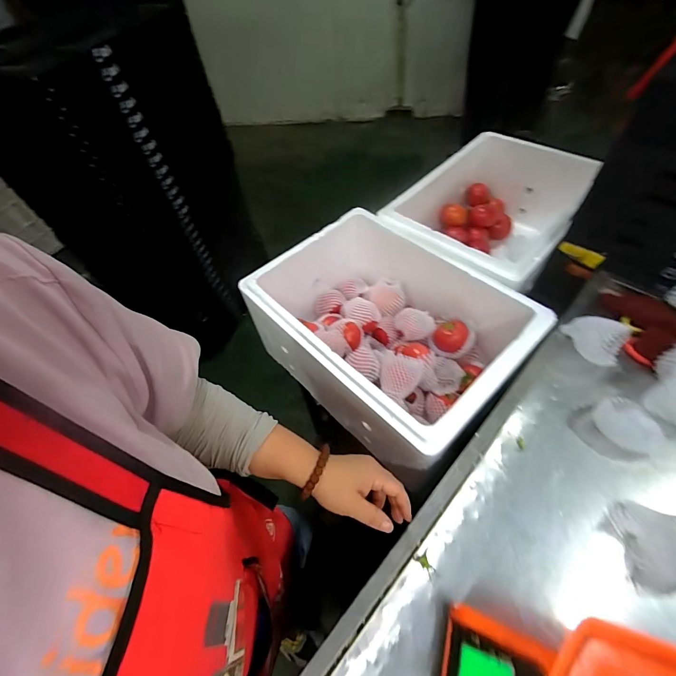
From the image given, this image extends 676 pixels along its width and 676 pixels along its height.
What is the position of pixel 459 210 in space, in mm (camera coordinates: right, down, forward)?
(346, -362, 1005)

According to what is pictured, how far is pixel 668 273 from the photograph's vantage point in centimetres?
60.8

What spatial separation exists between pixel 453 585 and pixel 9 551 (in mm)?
450

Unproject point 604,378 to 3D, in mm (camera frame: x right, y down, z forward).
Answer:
(434, 66, 574)

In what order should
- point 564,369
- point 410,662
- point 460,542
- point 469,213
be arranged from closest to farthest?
point 410,662 → point 460,542 → point 564,369 → point 469,213

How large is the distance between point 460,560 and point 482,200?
960 mm

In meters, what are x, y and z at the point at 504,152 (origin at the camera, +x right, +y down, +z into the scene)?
(0.454, -0.506, 0.965)

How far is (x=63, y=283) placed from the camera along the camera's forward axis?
214 millimetres

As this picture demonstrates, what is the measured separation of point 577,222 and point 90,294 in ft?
2.544

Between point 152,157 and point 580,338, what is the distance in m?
1.176

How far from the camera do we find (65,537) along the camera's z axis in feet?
0.552

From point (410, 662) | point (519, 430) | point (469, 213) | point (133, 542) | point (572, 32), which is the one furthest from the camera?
point (572, 32)

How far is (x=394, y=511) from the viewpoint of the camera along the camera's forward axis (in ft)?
1.420

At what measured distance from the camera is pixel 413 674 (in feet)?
1.303

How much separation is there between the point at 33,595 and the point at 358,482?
300 mm

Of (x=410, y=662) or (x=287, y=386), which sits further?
(x=287, y=386)

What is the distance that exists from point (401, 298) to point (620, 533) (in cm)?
54.9

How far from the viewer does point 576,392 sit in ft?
1.860

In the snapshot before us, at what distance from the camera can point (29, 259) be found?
0.204 m

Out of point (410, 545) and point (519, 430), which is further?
point (519, 430)

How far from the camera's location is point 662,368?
1.728ft

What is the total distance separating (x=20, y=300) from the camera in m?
0.188

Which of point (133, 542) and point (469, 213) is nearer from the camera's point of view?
point (133, 542)
